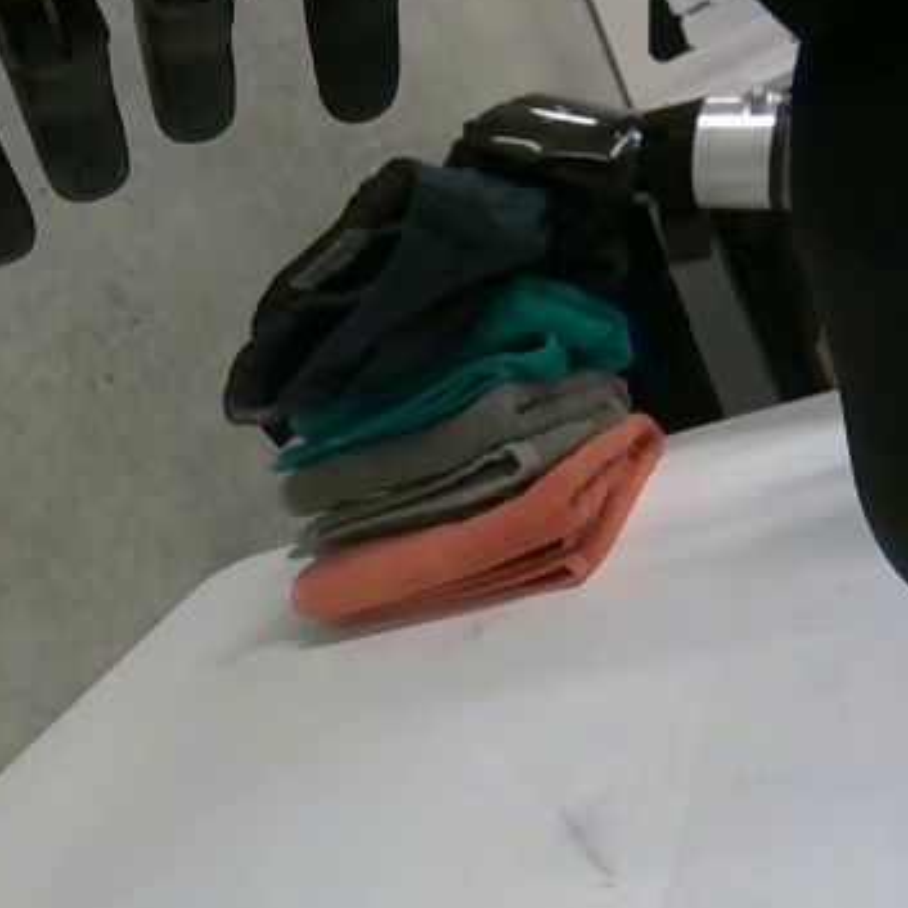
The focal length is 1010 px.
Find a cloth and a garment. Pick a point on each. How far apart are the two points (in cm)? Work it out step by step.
Cloth: pixel (544, 538), depth ≈ 56.3 cm
Garment: pixel (451, 495), depth ≈ 59.2 cm
Offset in the image plane ≈ 5.5 cm
Depth offset = 59.2 - 56.3 = 2.9 cm
Straight-line distance = sqrt(offset in the image plane^2 + depth offset^2) = sqrt(5.5^2 + 2.9^2) = 6.2 cm
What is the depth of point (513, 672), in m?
0.522
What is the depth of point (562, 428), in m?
0.597
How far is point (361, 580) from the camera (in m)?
0.630
